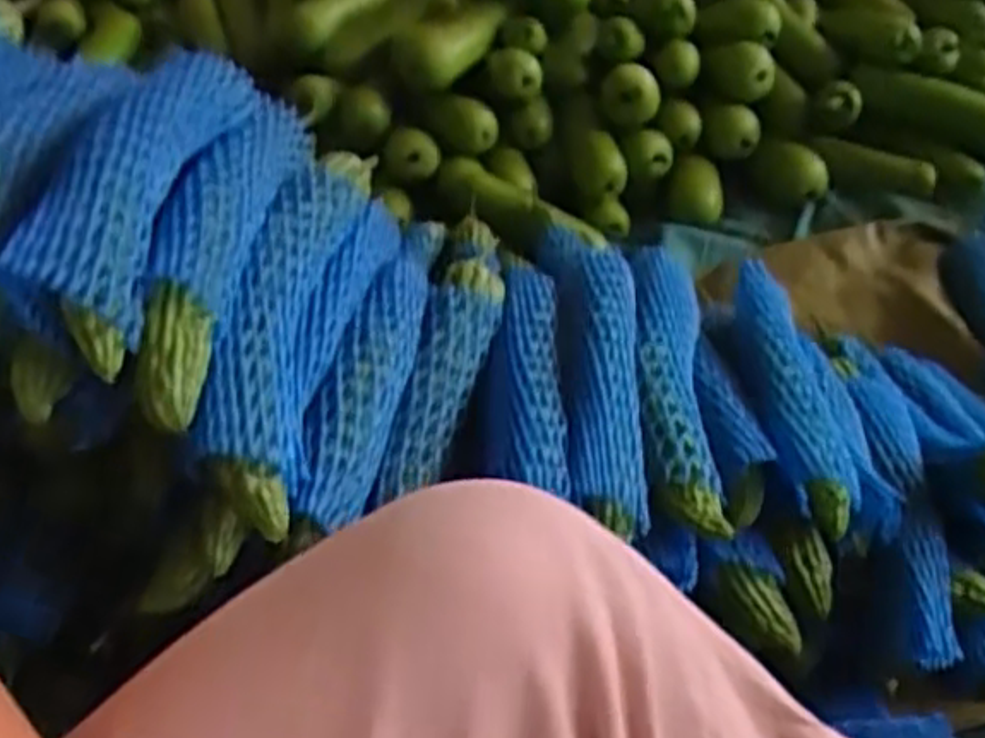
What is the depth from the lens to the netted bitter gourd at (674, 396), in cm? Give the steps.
Edge pixels: (653, 248), (698, 533)
True size parallel to the image plane ≈ 20.6 cm
Apparent size = √((698 - 653)² + (533 - 248)²) = 289 px
Focal length ≈ 1030 px
Depth = focal length × true size / apparent size = 1030 × 20.6 / 289 = 73.4 cm
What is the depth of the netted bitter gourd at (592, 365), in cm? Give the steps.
Edge pixels: (580, 236), (626, 541)
True size parallel to the image plane ≈ 21.3 cm
Apparent size = √((626 - 580)² + (541 - 236)²) = 308 px
Depth = focal length × true size / apparent size = 1030 × 21.3 / 308 = 71.2 cm
